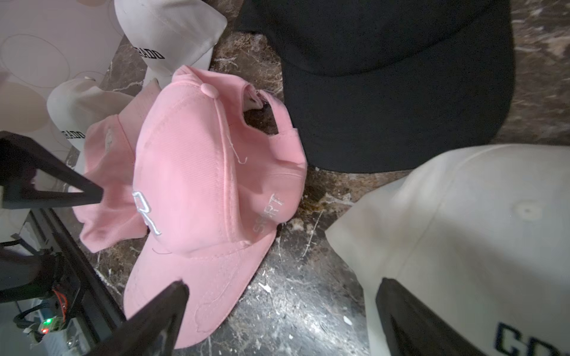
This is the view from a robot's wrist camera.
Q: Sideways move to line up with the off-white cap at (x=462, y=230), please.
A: The left/right gap between the gripper fingers and the off-white cap at (x=462, y=230) measures 4.0 inches to the right.
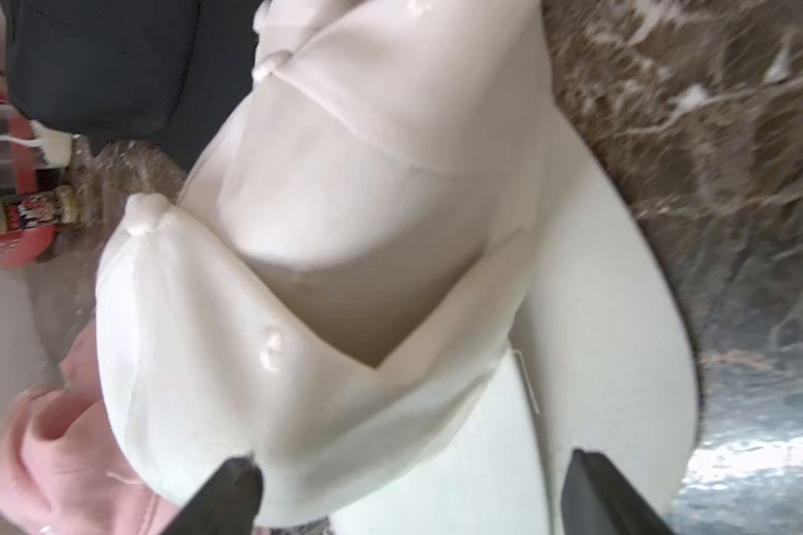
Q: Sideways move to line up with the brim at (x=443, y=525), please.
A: The left/right gap between the gripper fingers and the brim at (x=443, y=525) measures 0.5 inches to the right.
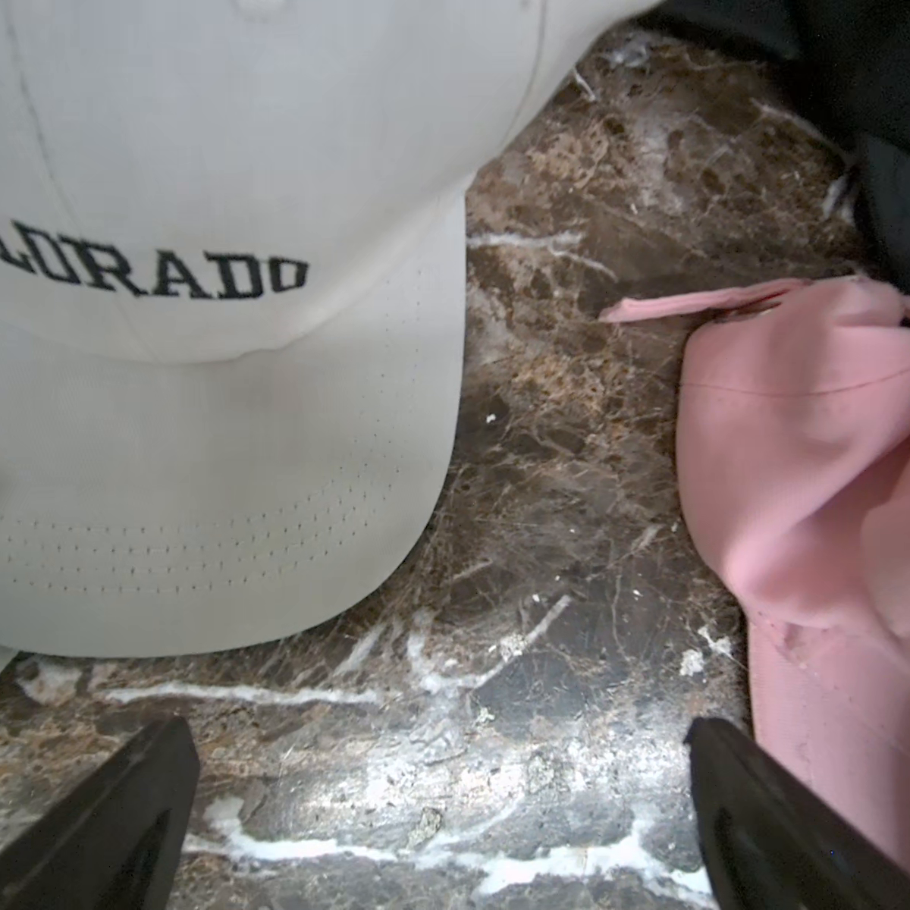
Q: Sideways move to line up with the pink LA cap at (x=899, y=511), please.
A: The left/right gap between the gripper fingers and the pink LA cap at (x=899, y=511) measures 4.4 inches to the right.
